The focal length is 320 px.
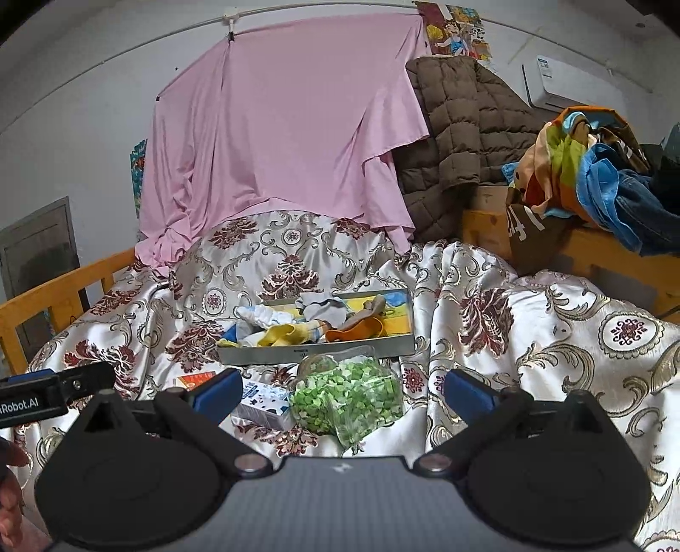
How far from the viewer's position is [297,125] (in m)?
1.18

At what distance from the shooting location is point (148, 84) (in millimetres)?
1073

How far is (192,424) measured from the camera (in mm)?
69

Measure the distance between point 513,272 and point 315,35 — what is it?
134.1cm

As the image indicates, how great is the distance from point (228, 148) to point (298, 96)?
37.9 centimetres

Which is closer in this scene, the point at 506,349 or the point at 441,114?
the point at 506,349

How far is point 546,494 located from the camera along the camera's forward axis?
0.128 feet

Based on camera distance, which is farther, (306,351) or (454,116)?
(454,116)

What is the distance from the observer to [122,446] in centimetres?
5.0

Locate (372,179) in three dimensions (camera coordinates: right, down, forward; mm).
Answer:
(94, -374, 973)

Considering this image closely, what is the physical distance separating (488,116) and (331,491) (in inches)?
42.69

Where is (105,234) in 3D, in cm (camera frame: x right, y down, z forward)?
(-123.3, -31.8, 127.4)

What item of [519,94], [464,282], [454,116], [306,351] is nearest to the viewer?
[306,351]

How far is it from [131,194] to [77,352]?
1206mm

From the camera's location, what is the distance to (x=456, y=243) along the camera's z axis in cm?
75.9

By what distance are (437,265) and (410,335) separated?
292 mm

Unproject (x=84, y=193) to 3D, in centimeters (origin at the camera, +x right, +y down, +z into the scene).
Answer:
(-138.6, -54.6, 119.6)

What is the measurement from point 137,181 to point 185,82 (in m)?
0.53

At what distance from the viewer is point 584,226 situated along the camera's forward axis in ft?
1.40

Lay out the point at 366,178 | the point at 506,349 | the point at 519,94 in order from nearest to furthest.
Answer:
1. the point at 506,349
2. the point at 366,178
3. the point at 519,94

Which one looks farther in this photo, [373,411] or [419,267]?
[419,267]

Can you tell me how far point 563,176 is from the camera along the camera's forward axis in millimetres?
390

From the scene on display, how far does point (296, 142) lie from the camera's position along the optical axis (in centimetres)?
119.7
